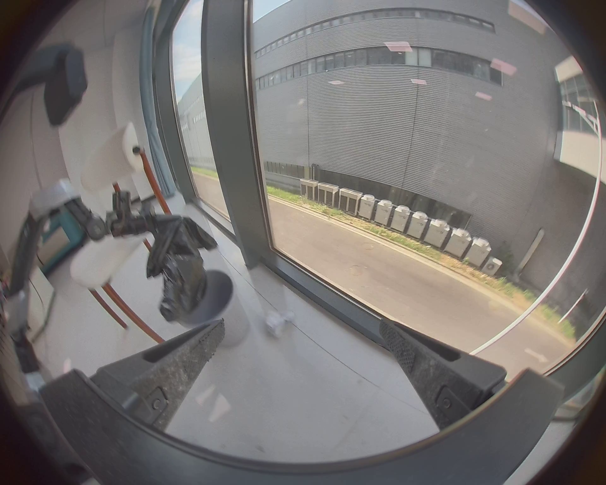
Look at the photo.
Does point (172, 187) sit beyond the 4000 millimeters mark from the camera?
No
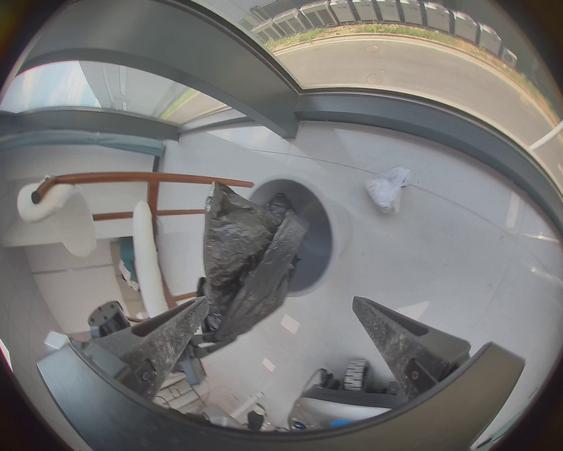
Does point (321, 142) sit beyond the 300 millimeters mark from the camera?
Yes
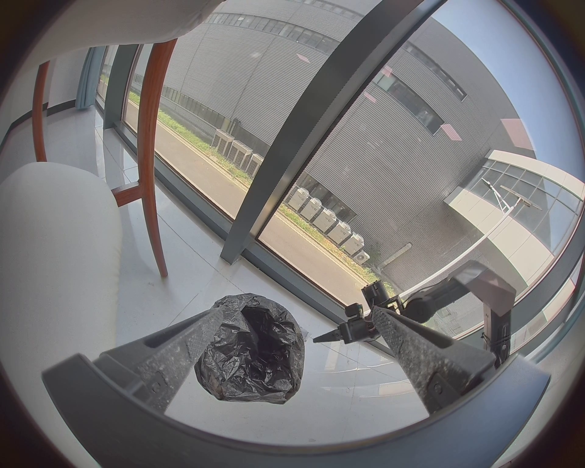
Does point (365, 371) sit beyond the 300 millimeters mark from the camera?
Yes
